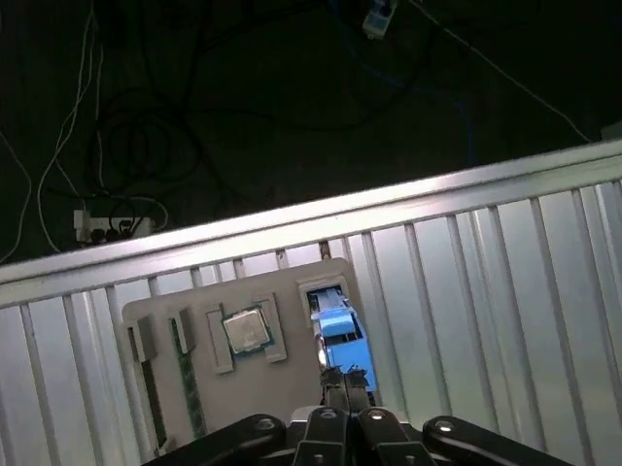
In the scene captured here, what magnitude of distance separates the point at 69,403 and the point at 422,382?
0.319 meters

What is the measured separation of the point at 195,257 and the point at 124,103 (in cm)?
102.5

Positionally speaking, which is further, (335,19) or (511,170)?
(335,19)

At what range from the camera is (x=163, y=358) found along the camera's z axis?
0.336m

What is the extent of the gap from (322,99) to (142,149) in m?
0.566

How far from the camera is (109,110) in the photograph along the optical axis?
3.805 ft

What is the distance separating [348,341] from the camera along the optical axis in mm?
193

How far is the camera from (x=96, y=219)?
45.31 inches

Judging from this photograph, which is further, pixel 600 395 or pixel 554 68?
pixel 554 68

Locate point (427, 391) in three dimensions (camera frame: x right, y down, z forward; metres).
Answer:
(0.106, 0.140, 0.348)

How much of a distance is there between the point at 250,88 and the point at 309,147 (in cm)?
25.1

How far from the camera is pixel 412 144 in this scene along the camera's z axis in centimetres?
117.4

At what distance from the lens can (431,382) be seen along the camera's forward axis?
0.348 meters

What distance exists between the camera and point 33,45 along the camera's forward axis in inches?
45.62

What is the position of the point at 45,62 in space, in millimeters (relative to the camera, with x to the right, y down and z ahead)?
(-811, -535, 1160)

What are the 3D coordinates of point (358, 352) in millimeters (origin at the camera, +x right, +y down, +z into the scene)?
(23, 57, 189)

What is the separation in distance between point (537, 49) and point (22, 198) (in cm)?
166.0

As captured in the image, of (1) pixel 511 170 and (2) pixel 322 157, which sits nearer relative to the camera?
(1) pixel 511 170

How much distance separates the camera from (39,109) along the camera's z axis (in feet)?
3.834

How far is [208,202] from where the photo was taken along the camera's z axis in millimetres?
1162

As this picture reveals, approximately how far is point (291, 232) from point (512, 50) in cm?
119.4
